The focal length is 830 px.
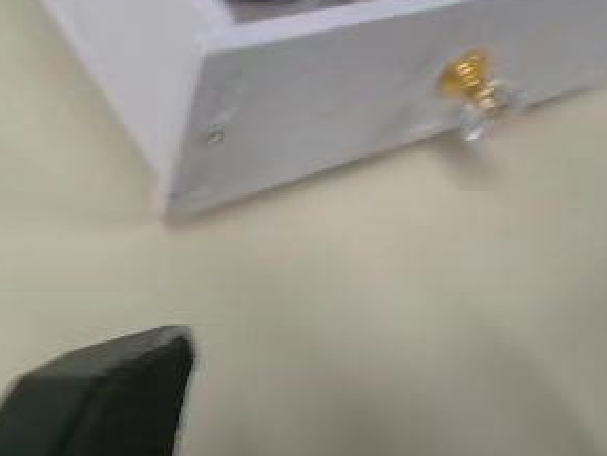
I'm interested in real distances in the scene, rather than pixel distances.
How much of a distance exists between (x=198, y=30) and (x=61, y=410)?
9.5cm

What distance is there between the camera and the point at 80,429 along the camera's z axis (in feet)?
0.230

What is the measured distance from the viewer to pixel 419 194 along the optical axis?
0.222m

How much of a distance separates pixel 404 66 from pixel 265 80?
1.53 inches

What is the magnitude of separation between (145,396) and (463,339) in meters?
0.125

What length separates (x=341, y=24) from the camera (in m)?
0.162

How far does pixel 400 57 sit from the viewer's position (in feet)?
0.604

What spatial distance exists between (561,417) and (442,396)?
3.0 cm

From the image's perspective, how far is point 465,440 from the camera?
0.180m

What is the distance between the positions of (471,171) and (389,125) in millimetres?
37

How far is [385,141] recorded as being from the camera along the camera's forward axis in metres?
0.214

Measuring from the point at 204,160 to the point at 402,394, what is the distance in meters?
0.066

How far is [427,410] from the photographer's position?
18.2 cm

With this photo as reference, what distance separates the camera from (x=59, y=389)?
2.97 inches

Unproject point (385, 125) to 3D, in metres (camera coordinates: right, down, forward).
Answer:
(0.021, -0.025, 0.206)

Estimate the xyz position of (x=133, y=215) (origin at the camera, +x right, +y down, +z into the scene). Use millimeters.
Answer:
(-38, -3, 191)

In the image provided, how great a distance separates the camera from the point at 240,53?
15.4cm

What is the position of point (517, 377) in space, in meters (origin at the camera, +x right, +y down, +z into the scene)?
(0.051, 0.036, 0.194)
